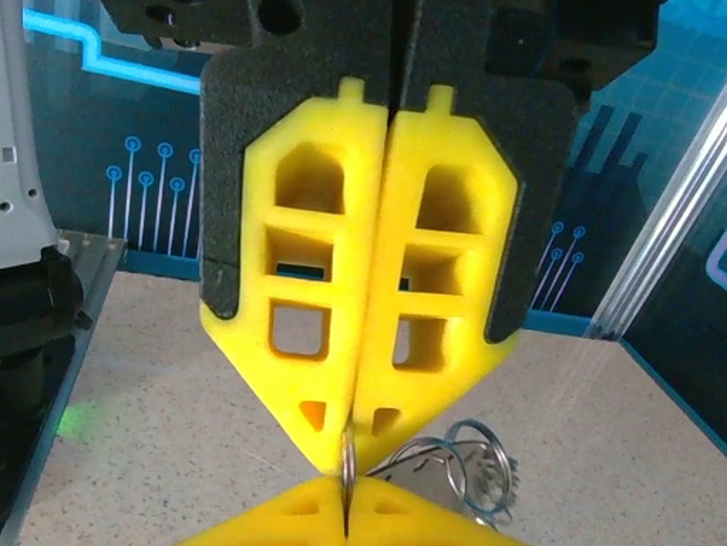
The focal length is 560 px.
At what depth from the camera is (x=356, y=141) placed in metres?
0.079

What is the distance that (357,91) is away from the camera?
78 millimetres

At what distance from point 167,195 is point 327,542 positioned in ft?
2.185

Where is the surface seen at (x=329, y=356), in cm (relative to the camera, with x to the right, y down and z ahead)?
(-0.5, 1.3, 8.7)

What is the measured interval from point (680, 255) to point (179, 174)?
700 mm

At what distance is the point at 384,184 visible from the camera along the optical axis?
3.25 inches

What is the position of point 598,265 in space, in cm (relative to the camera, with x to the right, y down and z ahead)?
(35.5, -1.1, 85.9)

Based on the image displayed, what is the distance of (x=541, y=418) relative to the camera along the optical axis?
609 mm

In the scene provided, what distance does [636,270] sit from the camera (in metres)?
0.851

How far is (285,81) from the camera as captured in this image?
3.02 inches

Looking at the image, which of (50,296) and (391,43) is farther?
(50,296)

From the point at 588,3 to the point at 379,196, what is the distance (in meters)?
0.054

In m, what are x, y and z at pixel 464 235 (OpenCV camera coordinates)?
(0.015, -0.006, 0.085)

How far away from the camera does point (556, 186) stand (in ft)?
0.278

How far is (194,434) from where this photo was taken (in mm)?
449

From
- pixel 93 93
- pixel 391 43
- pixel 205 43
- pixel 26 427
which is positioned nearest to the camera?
pixel 391 43

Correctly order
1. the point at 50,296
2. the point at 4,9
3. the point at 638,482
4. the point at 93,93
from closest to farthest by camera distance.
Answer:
the point at 4,9 < the point at 50,296 < the point at 638,482 < the point at 93,93

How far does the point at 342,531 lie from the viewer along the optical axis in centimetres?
7.0

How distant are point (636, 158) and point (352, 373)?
2.637 feet

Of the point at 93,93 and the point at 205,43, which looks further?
the point at 93,93

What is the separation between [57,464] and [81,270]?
277mm

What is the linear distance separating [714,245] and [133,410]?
2.474 ft

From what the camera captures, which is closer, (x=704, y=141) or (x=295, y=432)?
(x=295, y=432)
